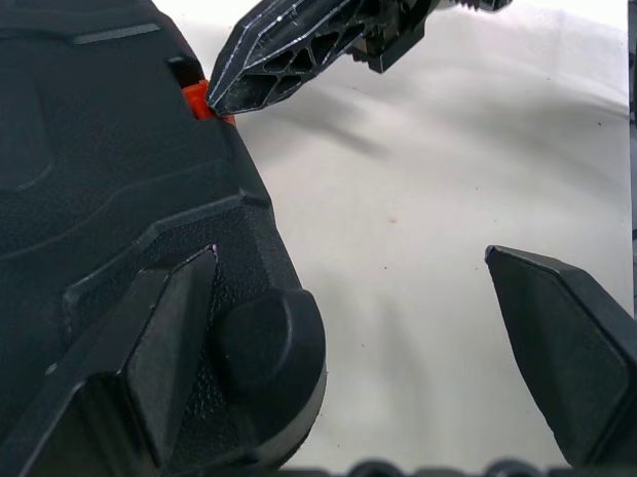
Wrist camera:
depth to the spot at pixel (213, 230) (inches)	4
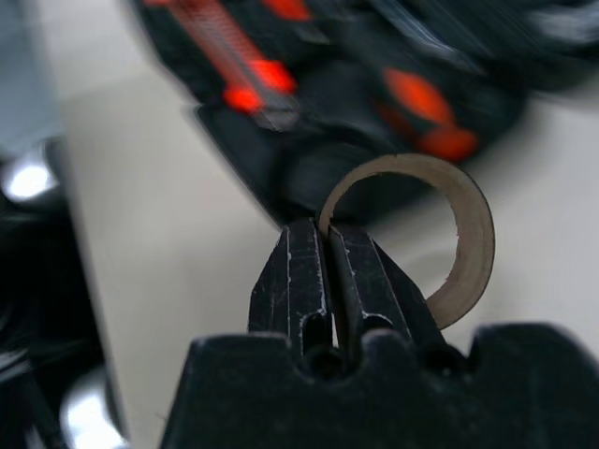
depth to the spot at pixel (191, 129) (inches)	8
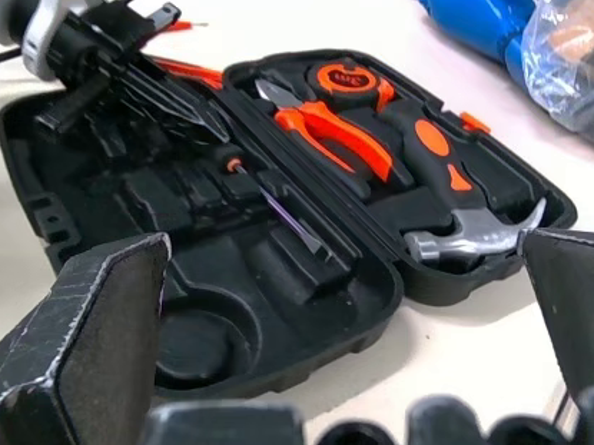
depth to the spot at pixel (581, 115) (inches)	17
